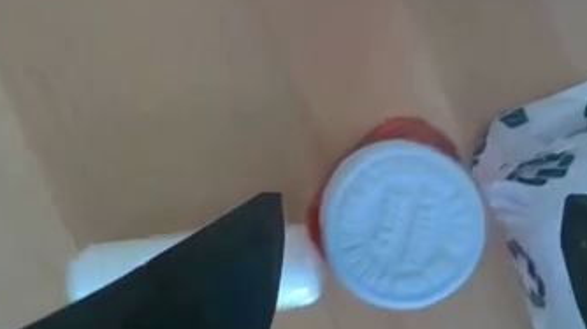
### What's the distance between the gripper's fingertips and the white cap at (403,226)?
Around 8 millimetres, I'd say.

